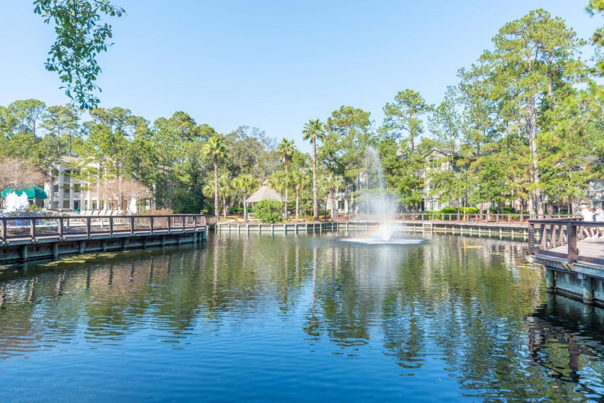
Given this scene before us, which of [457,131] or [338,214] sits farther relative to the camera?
[338,214]

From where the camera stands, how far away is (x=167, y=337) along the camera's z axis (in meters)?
9.77

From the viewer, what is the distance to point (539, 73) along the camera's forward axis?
4075cm

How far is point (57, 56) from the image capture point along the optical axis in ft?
28.2

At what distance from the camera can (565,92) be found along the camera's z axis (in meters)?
41.2

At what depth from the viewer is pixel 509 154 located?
161ft

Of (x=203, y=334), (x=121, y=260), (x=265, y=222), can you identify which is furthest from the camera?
(x=265, y=222)

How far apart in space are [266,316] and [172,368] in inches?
159

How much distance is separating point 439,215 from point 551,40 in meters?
24.4

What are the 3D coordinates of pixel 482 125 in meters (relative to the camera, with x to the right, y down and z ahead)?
(24.56, -10.31, 54.47)

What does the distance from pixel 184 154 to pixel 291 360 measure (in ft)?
231

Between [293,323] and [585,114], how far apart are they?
14348 millimetres

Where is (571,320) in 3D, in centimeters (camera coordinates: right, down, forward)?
(744, 328, 1107)

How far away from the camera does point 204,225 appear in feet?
128

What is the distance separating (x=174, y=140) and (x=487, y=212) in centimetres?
5488

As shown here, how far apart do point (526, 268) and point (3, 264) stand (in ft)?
88.4

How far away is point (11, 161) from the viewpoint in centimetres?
4525

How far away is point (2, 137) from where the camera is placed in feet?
201

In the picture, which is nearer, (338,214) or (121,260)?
(121,260)

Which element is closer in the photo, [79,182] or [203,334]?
[203,334]

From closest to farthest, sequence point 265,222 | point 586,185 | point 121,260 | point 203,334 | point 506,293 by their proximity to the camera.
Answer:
point 203,334, point 506,293, point 121,260, point 586,185, point 265,222

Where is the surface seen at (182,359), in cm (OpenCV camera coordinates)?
(-249, 330, 835)

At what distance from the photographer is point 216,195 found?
201 feet
